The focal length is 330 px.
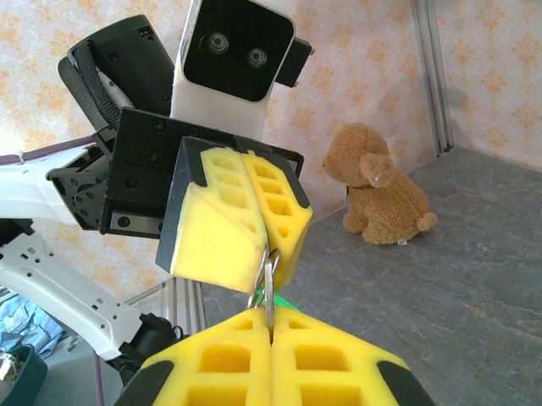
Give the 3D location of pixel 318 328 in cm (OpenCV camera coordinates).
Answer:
(1.0, 3.0, 7.8)

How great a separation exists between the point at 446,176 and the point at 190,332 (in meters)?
0.637

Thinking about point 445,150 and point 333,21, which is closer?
point 333,21

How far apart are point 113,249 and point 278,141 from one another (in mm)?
451

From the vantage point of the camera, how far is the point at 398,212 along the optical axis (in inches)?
23.06

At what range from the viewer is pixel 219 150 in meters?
0.142

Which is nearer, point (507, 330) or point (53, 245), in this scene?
point (507, 330)

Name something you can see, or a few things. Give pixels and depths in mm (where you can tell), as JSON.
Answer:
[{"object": "green key", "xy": [282, 300]}, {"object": "silver key", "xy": [268, 283], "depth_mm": 88}]

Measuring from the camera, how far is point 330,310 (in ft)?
1.810

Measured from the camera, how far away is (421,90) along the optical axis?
0.806 meters

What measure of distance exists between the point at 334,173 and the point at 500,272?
0.988ft

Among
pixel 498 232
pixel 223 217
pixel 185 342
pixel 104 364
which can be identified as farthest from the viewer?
pixel 104 364

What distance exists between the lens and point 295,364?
6.5 centimetres

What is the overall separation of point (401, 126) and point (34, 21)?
78.6cm

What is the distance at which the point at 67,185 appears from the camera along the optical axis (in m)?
0.266

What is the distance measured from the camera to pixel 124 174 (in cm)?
15.5

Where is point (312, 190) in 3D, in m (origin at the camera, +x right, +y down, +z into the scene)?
(0.097, -0.024, 0.834)

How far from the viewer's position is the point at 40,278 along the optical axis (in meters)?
0.400
